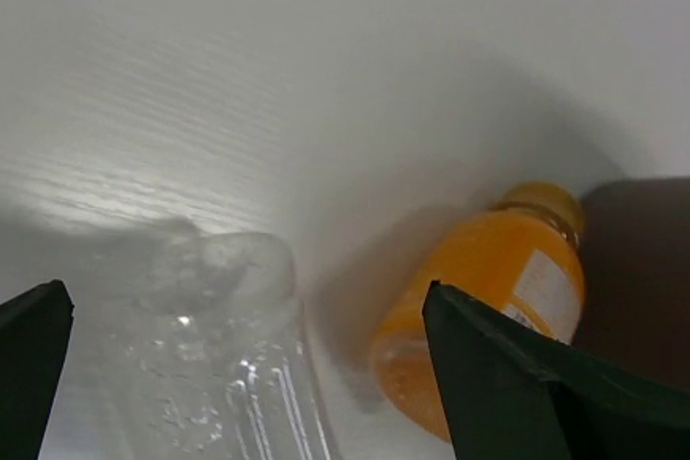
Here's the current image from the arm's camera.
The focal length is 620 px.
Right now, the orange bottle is 12.7 cm from the gripper tips.
